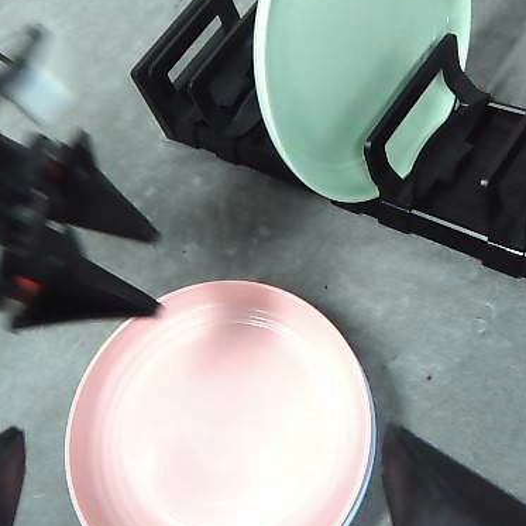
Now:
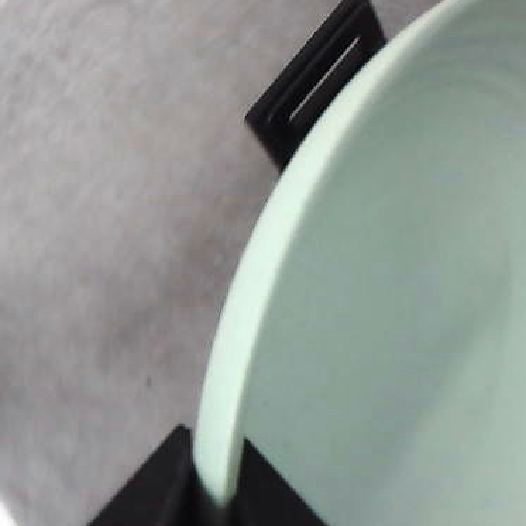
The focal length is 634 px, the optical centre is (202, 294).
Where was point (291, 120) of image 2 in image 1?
[169, 79]
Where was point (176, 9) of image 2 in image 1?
[76, 33]
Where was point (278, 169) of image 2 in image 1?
[165, 135]
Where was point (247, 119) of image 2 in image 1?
[131, 76]
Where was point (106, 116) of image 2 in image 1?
[15, 118]
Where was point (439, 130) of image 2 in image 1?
out of view
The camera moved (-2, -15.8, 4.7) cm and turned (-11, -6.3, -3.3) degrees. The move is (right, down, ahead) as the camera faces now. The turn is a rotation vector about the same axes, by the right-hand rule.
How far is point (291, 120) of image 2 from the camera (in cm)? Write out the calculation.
Same point in image 1: (169, 79)
Lens distortion: small
Without the rotation = (169, 79) rotated by (11, 6.3, 3.3) degrees = (256, -68)
Disparity in y = -68 − 120 = -188 px
Pixels from centre = -68 − 294 = -362 px
Depth = (focal length × move down − pixels from centre × move ahead) ÷ disparity = (634 × (-15.8) − (-362) × 4.7) ÷ (-188) = (-10017.2 − (-1701.4)) ÷ (-188) = -8315.8 ÷ (-188) = 44.2 cm
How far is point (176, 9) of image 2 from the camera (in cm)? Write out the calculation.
Same point in image 1: (76, 33)
Lens distortion: small
Without the rotation = (76, 33) rotated by (11, 6.3, 3.3) degrees = (158, -124)
Disparity in y = -124 − 9 = -133 px
Pixels from centre = -124 − 294 = -418 px
Depth = (focal length × move down − pixels from centre × move ahead) ÷ disparity = (634 × (-15.8) − (-418) × 4.7) ÷ (-133) = (-10017.2 − (-1964.6)) ÷ (-133) = -8052.6 ÷ (-133) = 60.5 cm
